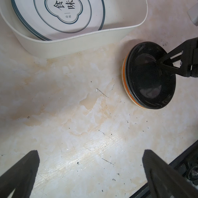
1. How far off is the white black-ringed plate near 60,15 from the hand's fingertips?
approximately 25.1 cm
